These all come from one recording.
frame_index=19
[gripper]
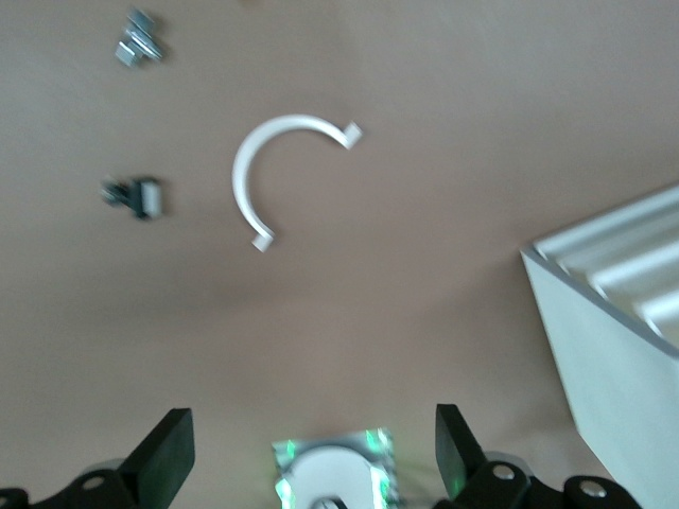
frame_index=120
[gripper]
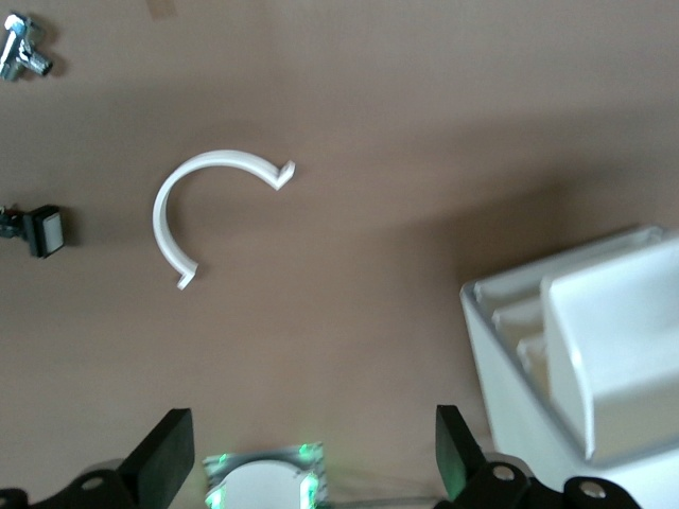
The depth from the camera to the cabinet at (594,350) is 35 centimeters.
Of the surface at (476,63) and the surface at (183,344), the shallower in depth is the surface at (476,63).
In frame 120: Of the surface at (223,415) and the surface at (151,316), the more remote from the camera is the surface at (223,415).
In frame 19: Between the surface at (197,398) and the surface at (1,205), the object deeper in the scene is the surface at (197,398).
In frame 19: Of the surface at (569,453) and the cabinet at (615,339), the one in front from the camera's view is the cabinet at (615,339).
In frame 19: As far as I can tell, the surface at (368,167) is 52 centimeters from the camera.
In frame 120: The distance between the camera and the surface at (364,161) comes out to 46 centimeters.
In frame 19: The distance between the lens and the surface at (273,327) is 58 centimeters.
